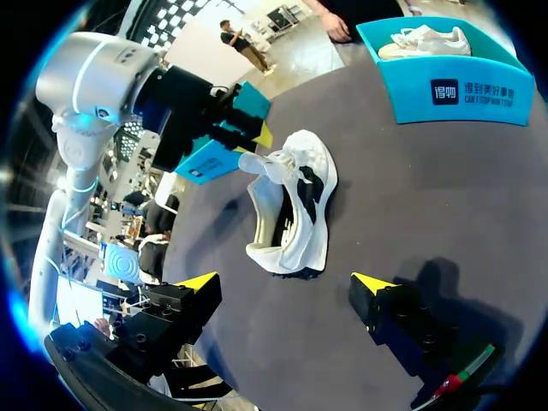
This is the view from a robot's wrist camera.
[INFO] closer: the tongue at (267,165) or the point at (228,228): The tongue at (267,165)
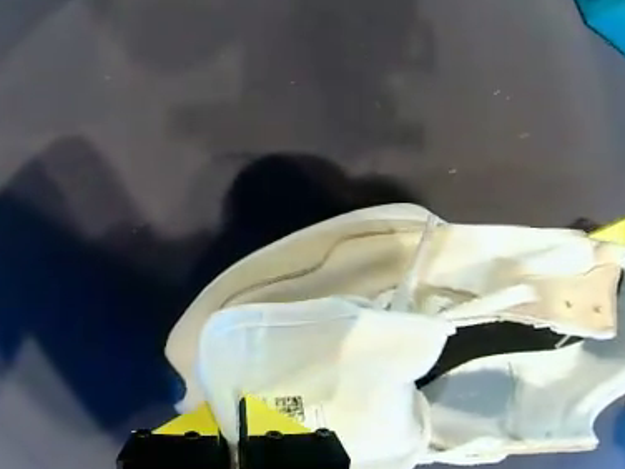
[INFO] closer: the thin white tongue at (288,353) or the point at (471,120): The thin white tongue at (288,353)
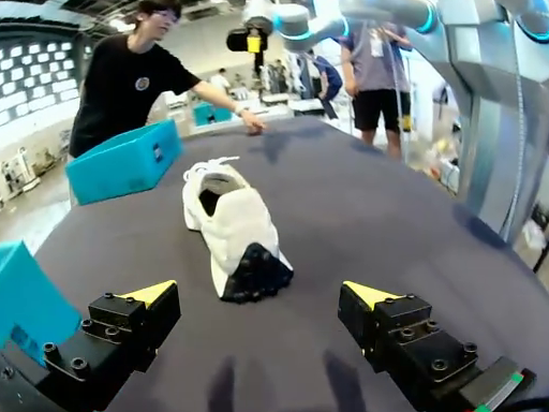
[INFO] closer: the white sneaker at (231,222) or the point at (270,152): The white sneaker at (231,222)
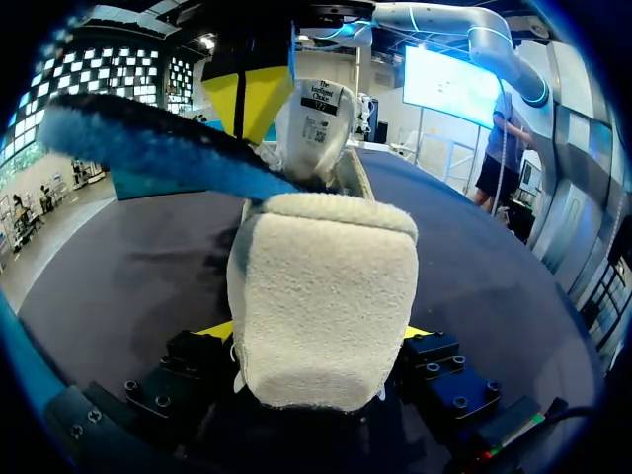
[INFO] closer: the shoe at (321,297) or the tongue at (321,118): The shoe
